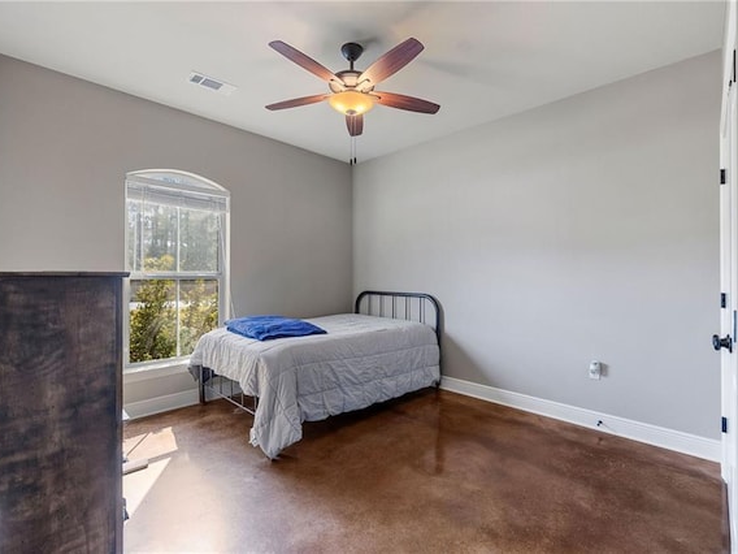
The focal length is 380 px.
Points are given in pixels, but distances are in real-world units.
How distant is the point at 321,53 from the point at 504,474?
2.93 meters

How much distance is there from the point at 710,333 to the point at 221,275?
156 inches

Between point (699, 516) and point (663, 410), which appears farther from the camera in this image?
point (663, 410)

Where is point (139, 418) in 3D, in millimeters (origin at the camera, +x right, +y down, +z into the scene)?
(-1896, 1168, 3157)

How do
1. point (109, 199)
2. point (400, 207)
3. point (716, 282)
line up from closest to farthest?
1. point (716, 282)
2. point (109, 199)
3. point (400, 207)

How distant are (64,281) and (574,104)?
3.51 m

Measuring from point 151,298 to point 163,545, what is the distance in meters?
2.16

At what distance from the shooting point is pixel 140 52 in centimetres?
252

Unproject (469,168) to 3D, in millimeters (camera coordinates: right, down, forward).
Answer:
(1008, -1082, 3731)

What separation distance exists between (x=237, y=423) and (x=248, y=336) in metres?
0.74

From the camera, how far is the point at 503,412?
3.28m

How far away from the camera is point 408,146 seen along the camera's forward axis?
426 centimetres

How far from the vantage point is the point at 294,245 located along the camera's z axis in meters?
4.29

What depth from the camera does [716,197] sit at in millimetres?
2416

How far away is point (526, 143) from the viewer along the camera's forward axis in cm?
332

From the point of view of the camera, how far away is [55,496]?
1.07m

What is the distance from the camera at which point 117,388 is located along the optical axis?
1150 millimetres

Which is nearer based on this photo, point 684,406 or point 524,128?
point 684,406

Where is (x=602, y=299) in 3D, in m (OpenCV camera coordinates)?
(1.83, 0.18, 2.90)

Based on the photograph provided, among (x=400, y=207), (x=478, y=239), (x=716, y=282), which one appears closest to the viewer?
(x=716, y=282)

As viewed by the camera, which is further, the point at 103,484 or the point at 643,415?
the point at 643,415

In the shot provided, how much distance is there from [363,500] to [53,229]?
2.84 meters

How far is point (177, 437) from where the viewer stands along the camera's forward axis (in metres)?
2.81
